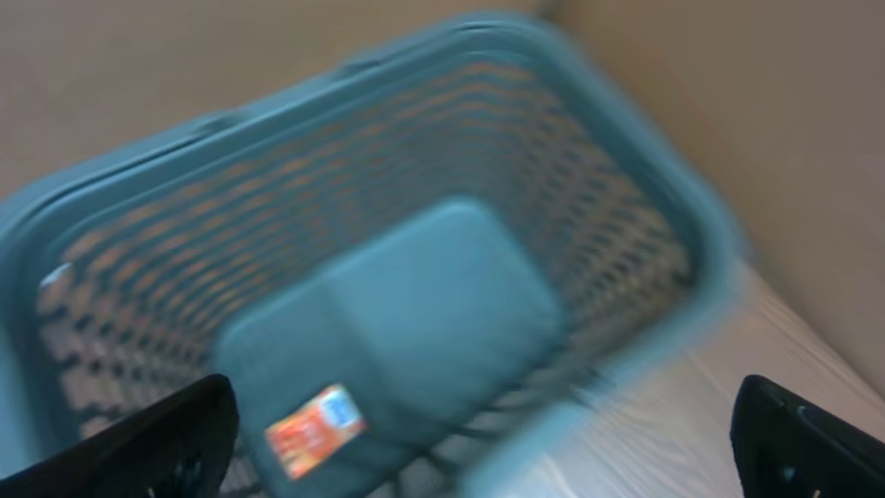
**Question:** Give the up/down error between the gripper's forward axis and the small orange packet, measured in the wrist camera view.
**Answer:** 31.9 cm down

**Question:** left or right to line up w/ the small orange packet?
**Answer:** left

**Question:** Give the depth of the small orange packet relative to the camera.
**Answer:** 47.8 cm

